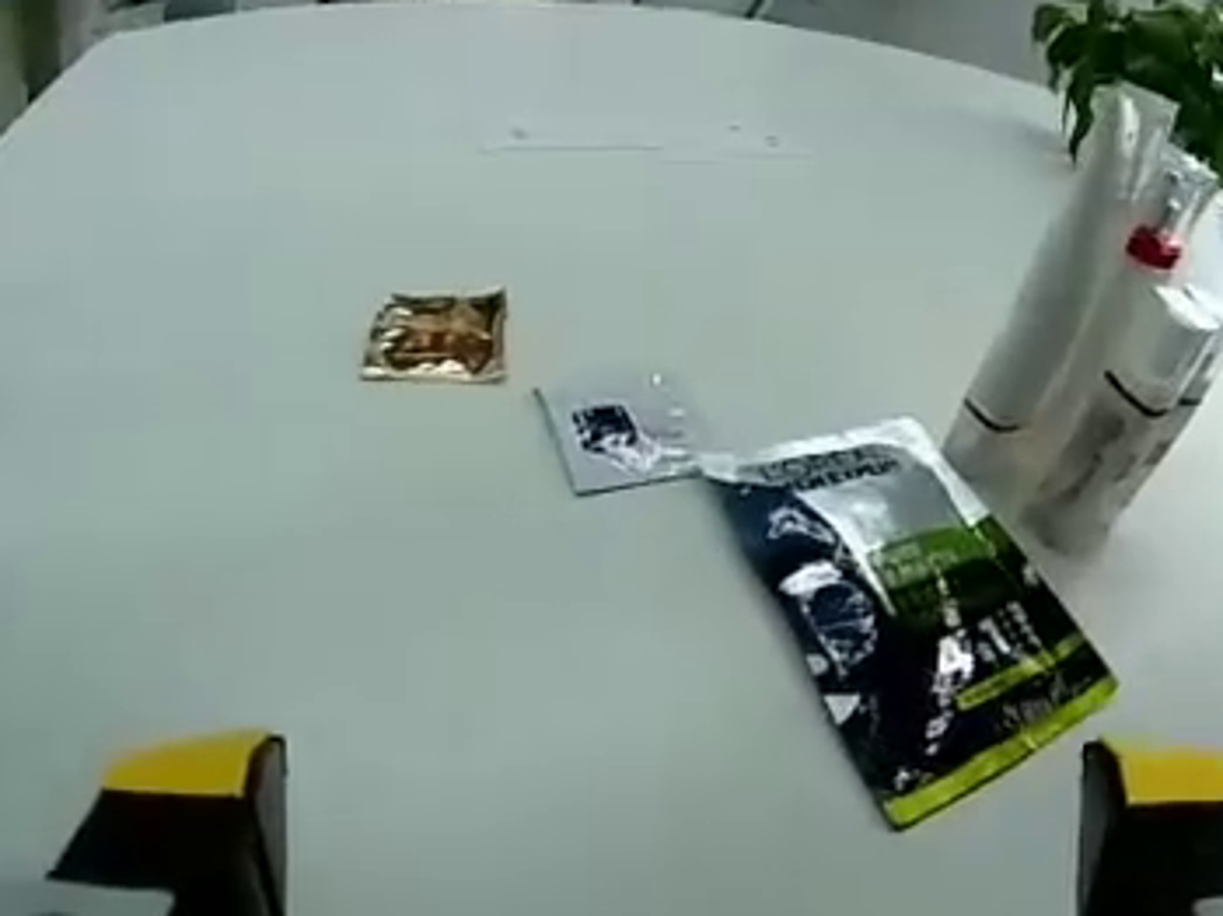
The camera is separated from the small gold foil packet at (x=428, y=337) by 325mm.
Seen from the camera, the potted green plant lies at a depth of 700mm.
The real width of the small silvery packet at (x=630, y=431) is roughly 57mm.
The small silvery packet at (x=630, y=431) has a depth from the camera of 305mm.
